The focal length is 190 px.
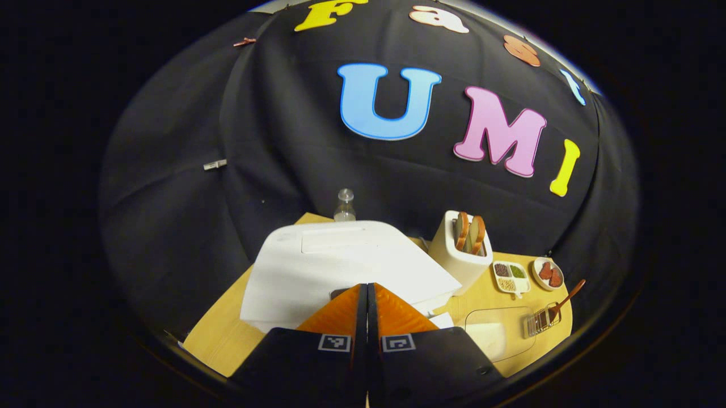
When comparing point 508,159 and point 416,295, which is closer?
point 416,295

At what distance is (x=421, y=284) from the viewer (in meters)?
0.181

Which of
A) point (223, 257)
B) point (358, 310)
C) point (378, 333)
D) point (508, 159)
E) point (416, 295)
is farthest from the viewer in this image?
point (223, 257)

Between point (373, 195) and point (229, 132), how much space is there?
63.3 cm

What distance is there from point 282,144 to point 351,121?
249mm

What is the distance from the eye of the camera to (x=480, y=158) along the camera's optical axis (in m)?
0.470

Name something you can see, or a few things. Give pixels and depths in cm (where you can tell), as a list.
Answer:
- holder [539,320]
- small bottle [344,205]: 47.1 cm
- white rice cooker [340,266]: 21.3 cm

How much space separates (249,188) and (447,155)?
74.5 centimetres

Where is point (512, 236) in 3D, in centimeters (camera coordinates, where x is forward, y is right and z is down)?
(55.7, 61.4, 13.2)

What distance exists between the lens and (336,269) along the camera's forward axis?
207 millimetres

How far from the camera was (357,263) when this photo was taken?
221 mm

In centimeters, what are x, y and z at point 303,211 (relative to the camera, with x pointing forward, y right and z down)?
(66.8, -23.5, 1.3)

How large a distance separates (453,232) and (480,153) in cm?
30.9

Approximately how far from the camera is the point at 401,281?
187mm

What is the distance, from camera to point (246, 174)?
60.1 cm

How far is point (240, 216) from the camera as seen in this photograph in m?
0.665

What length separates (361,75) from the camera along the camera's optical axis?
411mm

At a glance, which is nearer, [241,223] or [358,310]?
[358,310]
